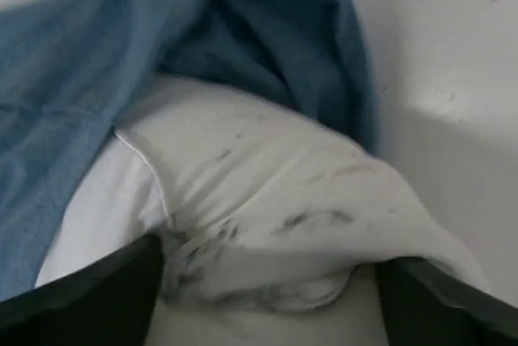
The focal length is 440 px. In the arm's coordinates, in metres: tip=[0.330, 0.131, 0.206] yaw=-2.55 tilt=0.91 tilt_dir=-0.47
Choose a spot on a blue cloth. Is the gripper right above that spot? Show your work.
Blue cloth: pixel (28, 85)
Going straight down, the gripper lands at: (267, 246)
Error right in the image ~ -0.113 m
Error up in the image ~ 0.060 m
Image right, in the arm's axes = (cos(yaw), sin(yaw)) = (cos(-2.55), sin(-2.55)) = (-0.830, -0.558)
Image up, in the arm's axes = (-sin(yaw), cos(yaw)) = (0.558, -0.830)
Move = error right * image right + error up * image up = -0.113 * (-0.830, -0.558) + 0.060 * (0.558, -0.830) = (0.127, 0.013) m
Target = tip + move = (0.330, 0.131) + (0.127, 0.013) = (0.457, 0.144) m
Distance to move = sqrt(0.127**2 + 0.013**2) = 0.128 m
Lined up (within 0.02 m)? 0.128 >= 0.02, so no
